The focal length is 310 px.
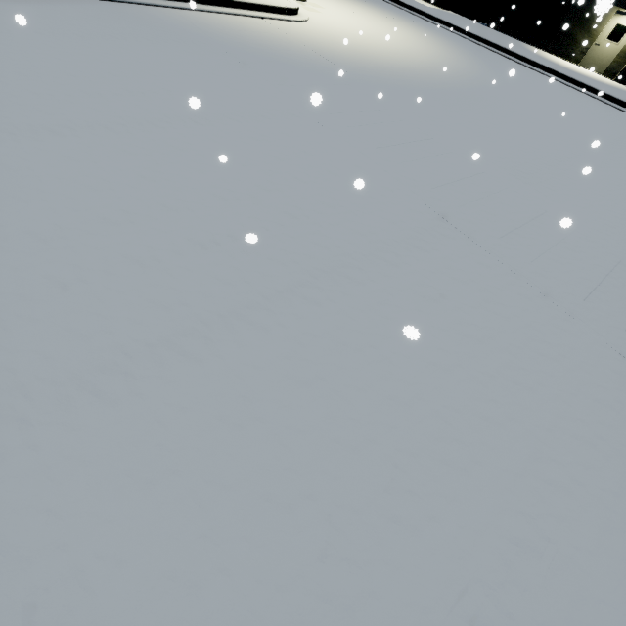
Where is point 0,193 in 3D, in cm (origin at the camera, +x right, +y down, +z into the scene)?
(-324, -124, 325)

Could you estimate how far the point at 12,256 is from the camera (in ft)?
9.22

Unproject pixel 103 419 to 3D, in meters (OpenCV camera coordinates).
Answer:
(-1.45, 0.74, 2.17)

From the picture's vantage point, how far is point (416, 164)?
5.84 meters

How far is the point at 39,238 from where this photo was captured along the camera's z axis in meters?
3.00

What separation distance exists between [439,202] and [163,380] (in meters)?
4.80

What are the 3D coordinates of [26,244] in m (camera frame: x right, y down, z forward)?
(-2.67, -0.64, 2.93)

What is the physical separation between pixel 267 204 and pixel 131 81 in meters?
3.91

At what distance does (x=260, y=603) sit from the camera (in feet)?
5.84

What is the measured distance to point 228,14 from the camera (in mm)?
9609

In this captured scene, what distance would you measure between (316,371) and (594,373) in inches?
125

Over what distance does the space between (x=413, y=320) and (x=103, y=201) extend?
3656 millimetres

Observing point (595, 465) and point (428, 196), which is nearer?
point (595, 465)

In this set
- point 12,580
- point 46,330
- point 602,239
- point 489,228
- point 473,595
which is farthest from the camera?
point 602,239

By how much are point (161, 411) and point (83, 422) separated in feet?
1.60

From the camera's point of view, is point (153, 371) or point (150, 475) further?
point (153, 371)

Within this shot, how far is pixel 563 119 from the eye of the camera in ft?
34.3

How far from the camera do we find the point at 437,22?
1809 cm

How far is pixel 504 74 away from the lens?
1312 centimetres

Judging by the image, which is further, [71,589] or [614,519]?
[614,519]

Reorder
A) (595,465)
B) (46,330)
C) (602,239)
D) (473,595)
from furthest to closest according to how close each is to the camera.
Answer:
(602,239), (595,465), (46,330), (473,595)

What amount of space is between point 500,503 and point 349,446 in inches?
48.4

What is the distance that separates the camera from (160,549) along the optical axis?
1.82 meters
